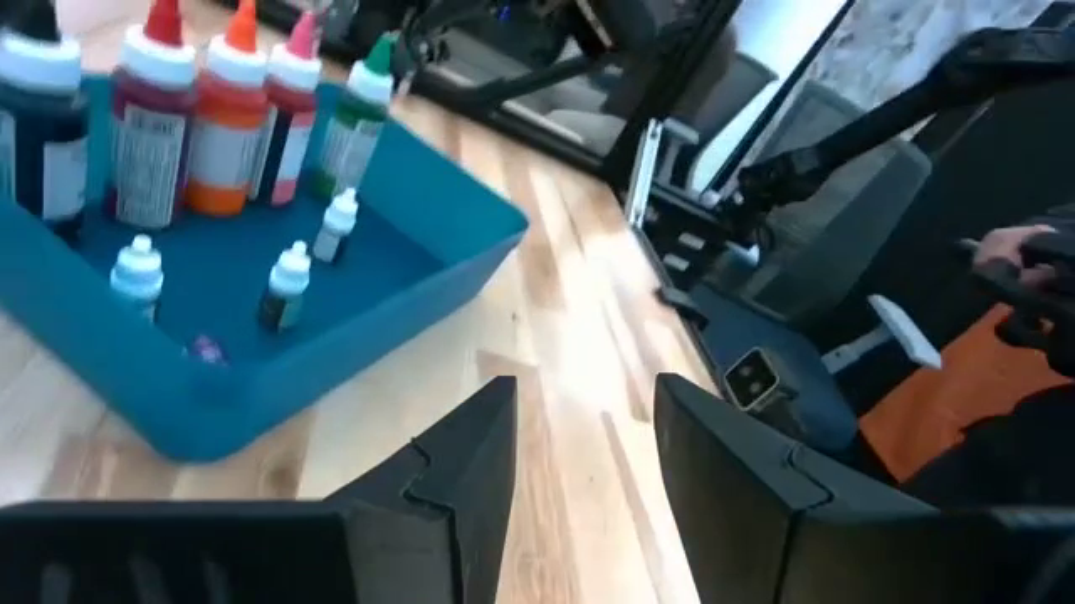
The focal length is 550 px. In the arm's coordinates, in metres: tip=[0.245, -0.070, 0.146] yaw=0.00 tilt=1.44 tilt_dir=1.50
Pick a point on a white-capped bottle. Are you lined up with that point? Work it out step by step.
White-capped bottle: at (136, 277)
Where the gripper would land, going straight down: below the picture
Offset right in the picture ≈ -0.143 m
Offset up in the picture ≈ 0.111 m
Picture right, in the arm's axes = (cos(yaw), sin(yaw)) = (cos(0.00), sin(0.00)) = (1.000, 0.000)
Picture up, in the arm's axes = (-sin(yaw), cos(yaw)) = (0.000, 1.000)
Move = offset right × picture right + offset up × picture up = -0.143 × (1.000, 0.000) + 0.111 × (0.000, 1.000) = (-0.143, 0.111) m
Goal = tip + move = (0.245, -0.070) + (-0.143, 0.111) = (0.102, 0.041) m
Length of the move = √((-0.143)² + 0.111²) = 0.181 m
Lined up (within 0.02 m)? 0.181 ≥ 0.02, so no
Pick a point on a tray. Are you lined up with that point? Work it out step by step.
Tray: at (439, 229)
Where the gripper would land, going straight down: below the picture
Offset right in the picture ≈ -0.042 m
Offset up in the picture ≈ 0.304 m
Picture right, in the arm's axes = (cos(yaw), sin(yaw)) = (cos(0.00), sin(0.00)) = (1.000, 0.000)
Picture up, in the arm's axes = (-sin(yaw), cos(yaw)) = (0.000, 1.000)
Move = offset right × picture right + offset up × picture up = -0.042 × (1.000, 0.000) + 0.304 × (0.000, 1.000) = (-0.042, 0.304) m
Goal = tip + move = (0.245, -0.070) + (-0.042, 0.304) = (0.203, 0.234) m
Length of the move = √((-0.042)² + 0.304²) = 0.307 m
Lined up (within 0.02 m)? 0.307 ≥ 0.02, so no
